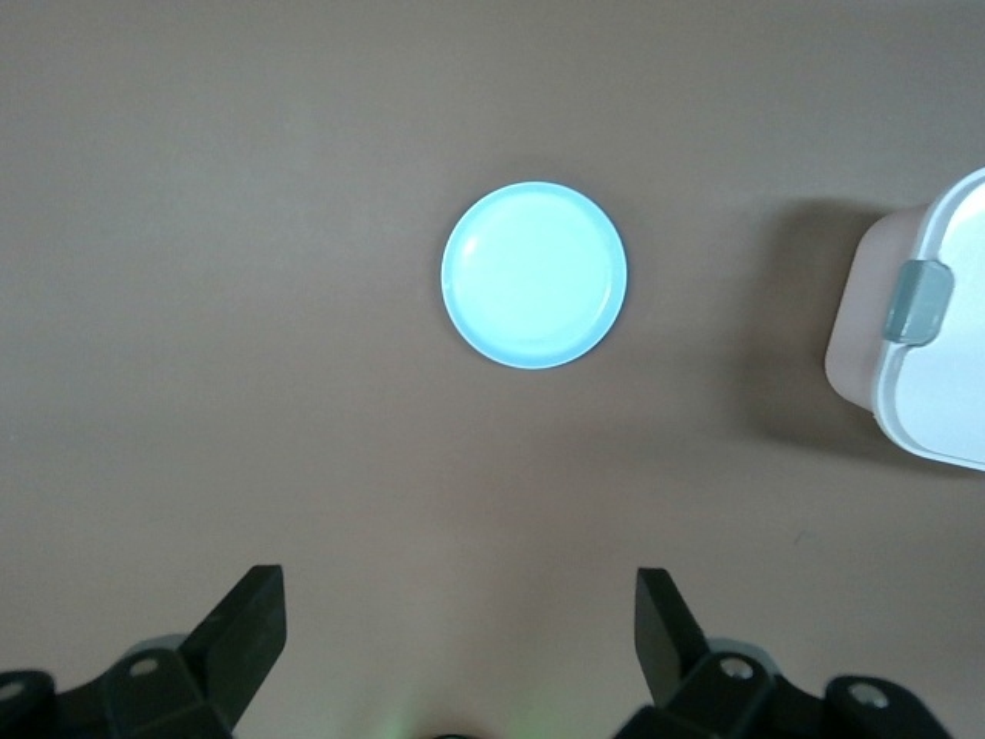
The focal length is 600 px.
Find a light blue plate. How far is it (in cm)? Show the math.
Location: (534, 257)
Edge pixels: (534, 182), (534, 368)
Size in the image = 368 - 182 = 186 px
True size: about 18.6 cm
Distance from the camera = focal length * true size / size in the image = 600 * 18.6 / 186 = 60.0 cm
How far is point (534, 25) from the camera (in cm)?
57.7
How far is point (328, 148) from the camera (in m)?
0.600
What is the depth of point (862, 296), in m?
0.558
